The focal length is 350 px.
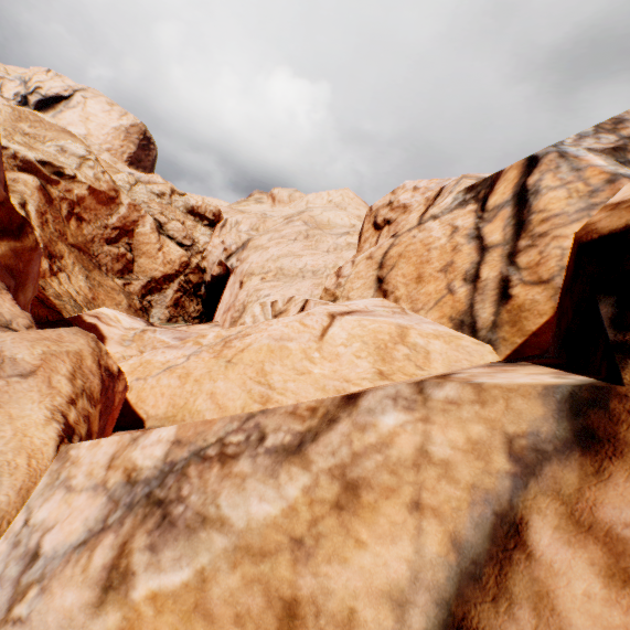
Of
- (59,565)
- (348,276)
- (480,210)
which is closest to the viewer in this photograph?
(59,565)

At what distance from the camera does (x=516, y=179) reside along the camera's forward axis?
10663 millimetres

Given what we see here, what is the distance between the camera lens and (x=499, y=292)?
30.4 feet

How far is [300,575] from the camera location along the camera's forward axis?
9.62 ft

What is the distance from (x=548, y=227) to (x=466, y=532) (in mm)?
8848

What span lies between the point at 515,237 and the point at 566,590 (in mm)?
9512

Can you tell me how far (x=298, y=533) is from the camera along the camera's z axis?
306 cm

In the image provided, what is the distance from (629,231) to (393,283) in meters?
9.41

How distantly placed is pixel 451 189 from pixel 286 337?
962 cm

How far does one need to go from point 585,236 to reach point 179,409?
9035 mm

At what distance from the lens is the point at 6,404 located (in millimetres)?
5310

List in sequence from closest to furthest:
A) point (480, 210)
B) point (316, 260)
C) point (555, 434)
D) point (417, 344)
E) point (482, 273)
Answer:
point (555, 434), point (417, 344), point (482, 273), point (480, 210), point (316, 260)

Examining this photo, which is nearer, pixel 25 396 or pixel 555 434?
pixel 555 434

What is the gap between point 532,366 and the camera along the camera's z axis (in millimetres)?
4054

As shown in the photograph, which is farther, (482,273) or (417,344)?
(482,273)

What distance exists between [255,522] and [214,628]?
2.70ft

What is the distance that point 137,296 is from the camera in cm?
2446

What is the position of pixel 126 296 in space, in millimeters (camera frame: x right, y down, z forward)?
(-12290, -1199, 23464)

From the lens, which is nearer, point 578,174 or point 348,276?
point 578,174

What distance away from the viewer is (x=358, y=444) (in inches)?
129

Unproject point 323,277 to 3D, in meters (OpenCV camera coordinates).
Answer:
(0.48, -1.90, 18.09)

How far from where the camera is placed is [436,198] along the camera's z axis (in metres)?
15.5

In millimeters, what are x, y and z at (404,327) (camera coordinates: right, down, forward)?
(2568, 356, 10012)
